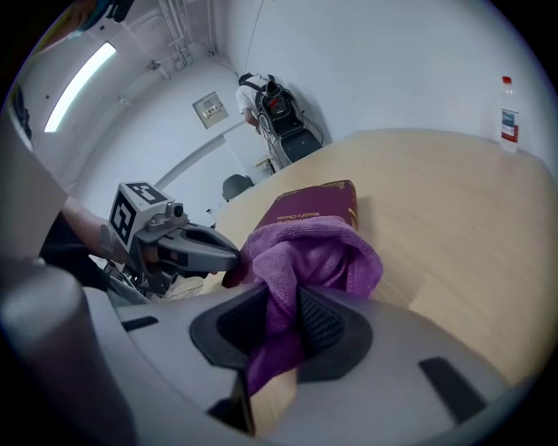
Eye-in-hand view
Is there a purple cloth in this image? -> yes
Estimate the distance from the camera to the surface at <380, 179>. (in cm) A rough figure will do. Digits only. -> 24
